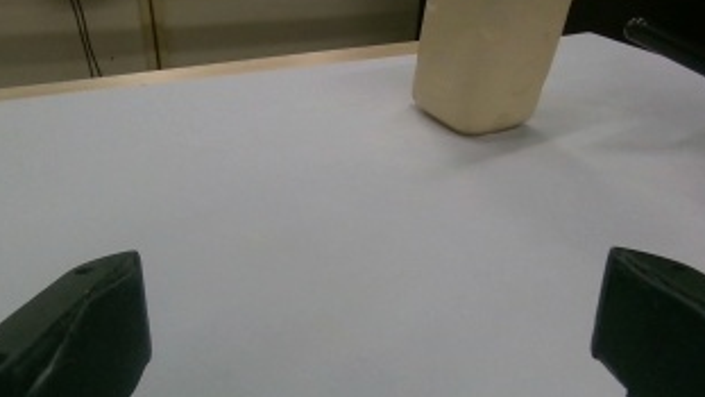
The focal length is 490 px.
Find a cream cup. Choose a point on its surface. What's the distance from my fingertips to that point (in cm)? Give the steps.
Where the fingertips would meet: pixel (367, 267), depth ≈ 11.2 cm
Cream cup: pixel (486, 44), depth ≈ 33.1 cm
Ahead = object depth - fingertip depth = 33.1 - 11.2 = 21.9 cm
Right of the fingertips ≈ 10.1 cm
Down from the fingertips ≈ -13.8 cm
Total distance = sqrt(ahead^2 + right^2 + down^2) = sqrt(21.9^2 + 10.1^2 + (-13.8)^2) = 27.8 cm
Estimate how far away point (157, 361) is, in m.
0.194
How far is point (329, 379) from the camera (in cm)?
19.2
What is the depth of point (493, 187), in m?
0.322
